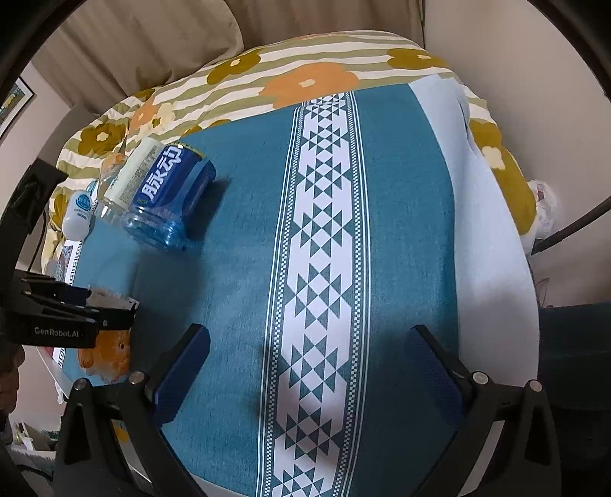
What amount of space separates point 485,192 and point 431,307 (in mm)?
79

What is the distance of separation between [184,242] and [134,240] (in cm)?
11.1

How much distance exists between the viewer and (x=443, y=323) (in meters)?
0.13

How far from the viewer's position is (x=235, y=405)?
0.466ft

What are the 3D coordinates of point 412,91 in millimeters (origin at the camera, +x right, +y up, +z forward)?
(127, 202, 207)

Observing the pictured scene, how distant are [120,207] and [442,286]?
0.974 feet

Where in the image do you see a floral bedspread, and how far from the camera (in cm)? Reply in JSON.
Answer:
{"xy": [305, 76], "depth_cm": 55.6}

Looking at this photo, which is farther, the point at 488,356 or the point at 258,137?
the point at 258,137

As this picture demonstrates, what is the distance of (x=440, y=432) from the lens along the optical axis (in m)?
0.10

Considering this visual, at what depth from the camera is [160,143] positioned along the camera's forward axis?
19.8 centimetres

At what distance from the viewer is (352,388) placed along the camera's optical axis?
131mm

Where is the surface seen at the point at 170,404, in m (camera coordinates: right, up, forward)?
(-0.049, -0.051, 0.062)

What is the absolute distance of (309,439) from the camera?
0.405 feet

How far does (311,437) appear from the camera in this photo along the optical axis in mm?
124

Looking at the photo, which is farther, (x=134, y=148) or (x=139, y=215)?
(x=134, y=148)

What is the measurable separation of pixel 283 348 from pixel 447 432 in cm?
13.1

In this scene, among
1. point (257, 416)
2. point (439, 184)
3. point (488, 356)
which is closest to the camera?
point (488, 356)

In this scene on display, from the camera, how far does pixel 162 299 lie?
187mm

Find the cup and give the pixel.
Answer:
[109, 354]
